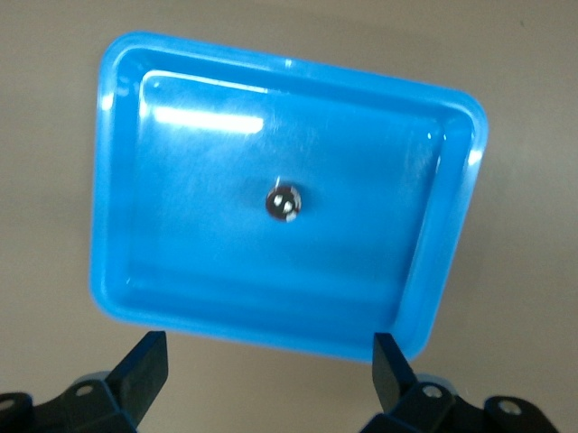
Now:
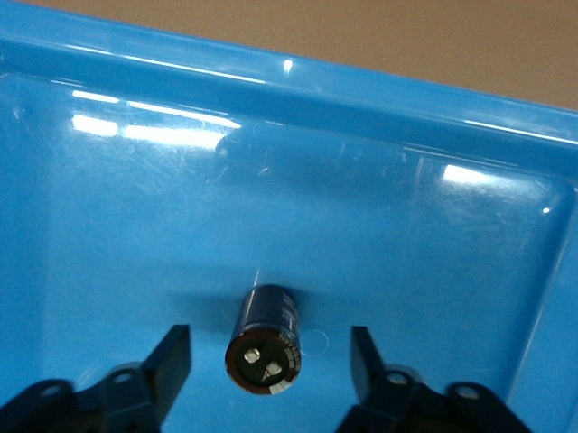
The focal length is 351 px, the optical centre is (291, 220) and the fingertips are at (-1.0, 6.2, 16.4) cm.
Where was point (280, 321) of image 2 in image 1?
[291, 186]
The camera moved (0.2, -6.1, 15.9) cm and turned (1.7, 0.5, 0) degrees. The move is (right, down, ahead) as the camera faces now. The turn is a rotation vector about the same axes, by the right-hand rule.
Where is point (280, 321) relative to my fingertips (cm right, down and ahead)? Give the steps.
In image 1: (291, 186)
Lens distortion: small
Without the rotation = (291, 186) rotated by (-1.7, -0.5, 0) degrees = (288, 196)
Disparity in y = 196 - 321 = -125 px
Pixels from centre = 196 - 220 = -24 px
Depth = (focal length * move down - pixels from centre * move ahead) / disparity = (351 * (-6.1) - (-24) * 15.9) / (-125) = (-2141.1 - (-381.6)) / (-125) = -1759.5 / (-125) = 14.1 cm
Right of the camera = (x - centre x) * depth / focal length = (280 - 291) * 14.1 / 351 = -0.4 cm
Down from the camera = (y - centre y) * depth / focal length = (321 - 220) * 14.1 / 351 = 4.1 cm
Offset = (right, down, depth) - fingertips = (-0.4, 4.1, 14.1) - (-1.0, 6.2, 16.4) = (0.6, -2.1, -2.3) cm
Between the fingers? no
